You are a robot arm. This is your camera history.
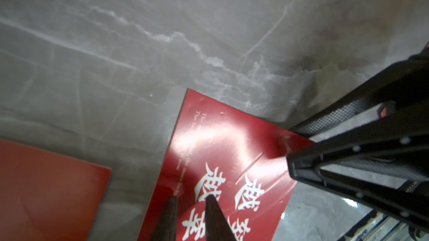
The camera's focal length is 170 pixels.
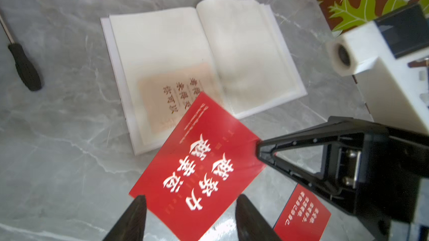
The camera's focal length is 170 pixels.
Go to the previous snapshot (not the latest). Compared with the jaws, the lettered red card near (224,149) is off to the right.
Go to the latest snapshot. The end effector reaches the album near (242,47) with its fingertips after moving 12.1 cm to the right, 3.2 cm up and 34.8 cm forward.
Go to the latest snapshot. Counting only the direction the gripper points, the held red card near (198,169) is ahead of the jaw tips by 7.2 cm.
